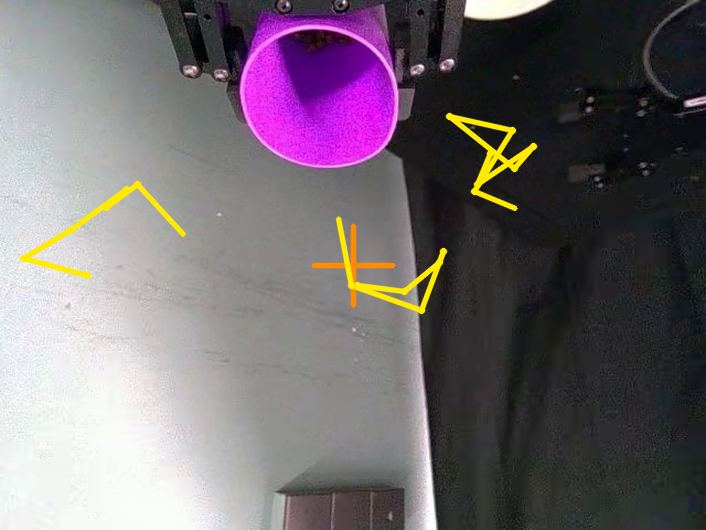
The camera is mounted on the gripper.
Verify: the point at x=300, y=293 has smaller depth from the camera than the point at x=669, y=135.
No
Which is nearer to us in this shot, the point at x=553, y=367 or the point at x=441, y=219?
point at x=553, y=367
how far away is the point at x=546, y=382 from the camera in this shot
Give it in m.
0.829
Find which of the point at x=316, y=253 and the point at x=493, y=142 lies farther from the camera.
point at x=316, y=253
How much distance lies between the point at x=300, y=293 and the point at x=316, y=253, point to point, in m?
0.095
